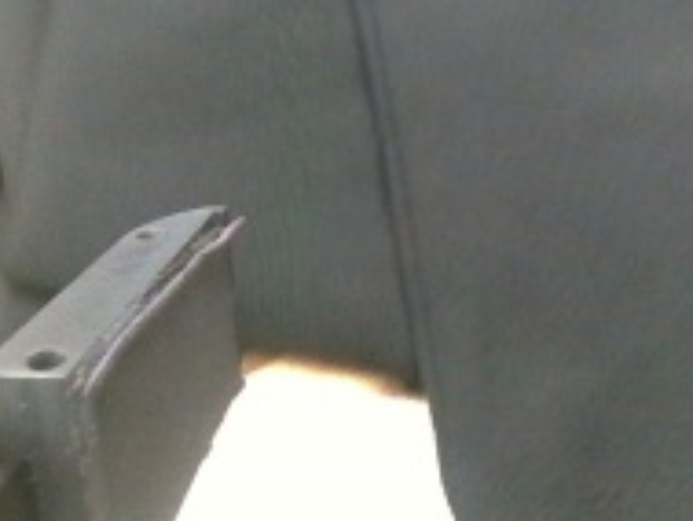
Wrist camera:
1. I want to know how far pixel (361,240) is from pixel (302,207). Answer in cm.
1.4cm
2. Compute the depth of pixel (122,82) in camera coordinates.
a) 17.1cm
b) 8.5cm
a
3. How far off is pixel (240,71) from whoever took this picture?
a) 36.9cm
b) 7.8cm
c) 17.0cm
c
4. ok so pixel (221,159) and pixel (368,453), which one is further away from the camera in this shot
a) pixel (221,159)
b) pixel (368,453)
a
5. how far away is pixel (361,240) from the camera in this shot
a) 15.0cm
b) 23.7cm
a
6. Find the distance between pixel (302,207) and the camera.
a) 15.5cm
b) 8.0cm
a
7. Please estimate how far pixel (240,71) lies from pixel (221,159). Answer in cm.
2.1cm
